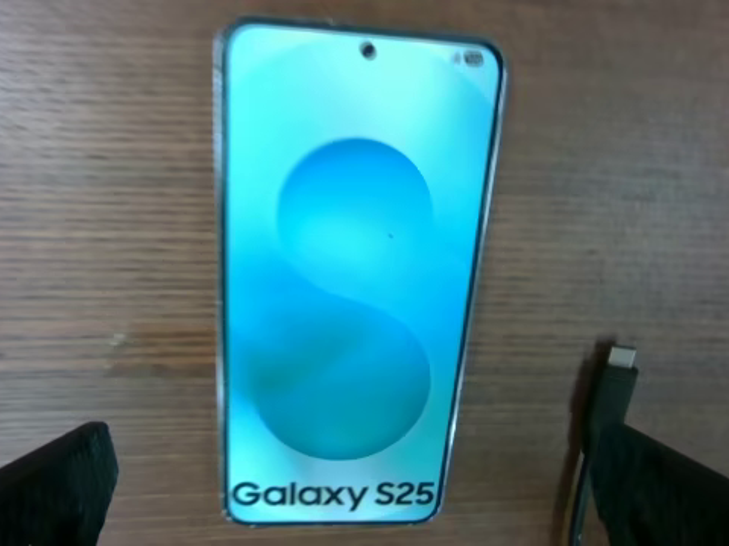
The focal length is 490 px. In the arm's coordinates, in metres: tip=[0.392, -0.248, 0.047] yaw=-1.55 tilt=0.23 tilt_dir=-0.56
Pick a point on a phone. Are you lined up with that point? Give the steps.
Phone: pixel (359, 108)
Spot straight below the gripper: (334, 350)
Offset right in the image ≈ 0.006 m
Offset up in the image ≈ 0.066 m
Image right, in the arm's axes = (cos(yaw), sin(yaw)) = (cos(-1.55), sin(-1.55)) = (0.021, -1.000)
Image up, in the arm's axes = (-sin(yaw), cos(yaw)) = (1.000, 0.021)
Move = offset right × image right + offset up × image up = 0.006 × (0.021, -1.000) + 0.066 × (1.000, 0.021) = (0.066, -0.005) m
Target = tip + move = (0.392, -0.248) + (0.066, -0.005) = (0.458, -0.253) m
Distance to move = √(0.066² + (-0.005)²) = 0.066 m
Lined up (within 0.02 m)? 0.066 ≥ 0.02, so no
